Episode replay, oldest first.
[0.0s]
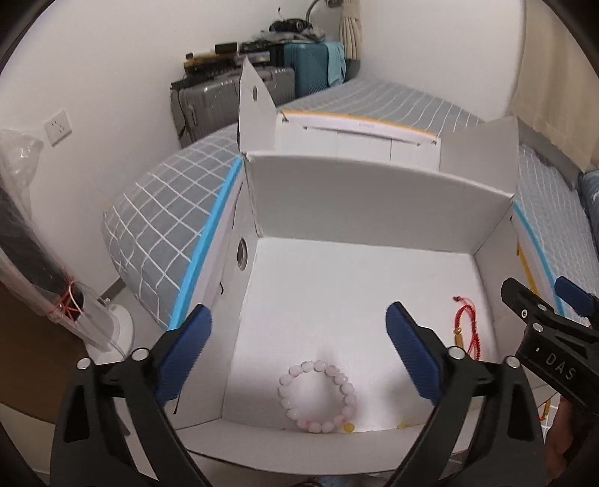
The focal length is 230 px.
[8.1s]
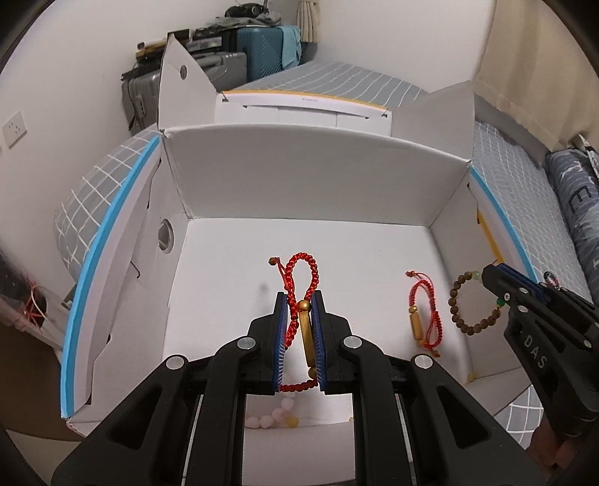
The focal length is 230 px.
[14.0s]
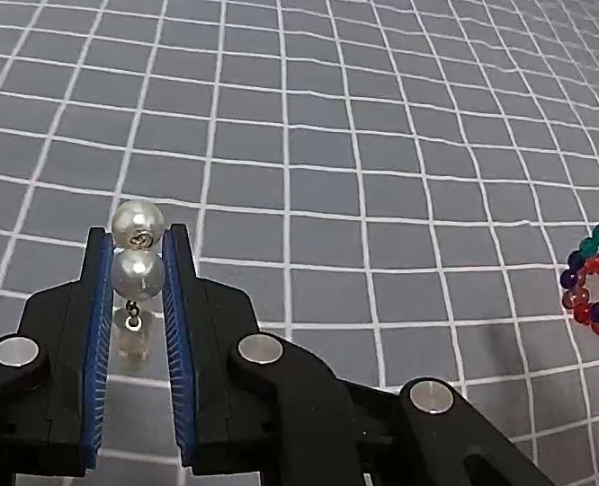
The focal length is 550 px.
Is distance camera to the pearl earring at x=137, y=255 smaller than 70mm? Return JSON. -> {"result": false}
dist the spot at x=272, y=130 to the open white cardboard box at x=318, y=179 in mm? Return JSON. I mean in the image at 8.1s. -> {"result_mm": 72}
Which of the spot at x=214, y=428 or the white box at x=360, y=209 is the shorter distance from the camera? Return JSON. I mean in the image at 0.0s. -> {"result": "spot at x=214, y=428"}
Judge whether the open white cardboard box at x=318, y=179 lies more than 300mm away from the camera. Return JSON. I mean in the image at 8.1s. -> {"result": false}
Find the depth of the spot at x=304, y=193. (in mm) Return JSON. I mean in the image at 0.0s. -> {"result_mm": 234}
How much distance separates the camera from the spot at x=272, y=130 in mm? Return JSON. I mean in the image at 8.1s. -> {"result_mm": 179}
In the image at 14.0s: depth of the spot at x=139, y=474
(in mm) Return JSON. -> {"result_mm": 231}
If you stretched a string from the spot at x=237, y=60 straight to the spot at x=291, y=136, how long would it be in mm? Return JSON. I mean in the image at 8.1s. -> {"result_mm": 789}
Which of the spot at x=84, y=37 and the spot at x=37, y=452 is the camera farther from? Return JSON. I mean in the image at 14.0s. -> {"result": "spot at x=84, y=37"}
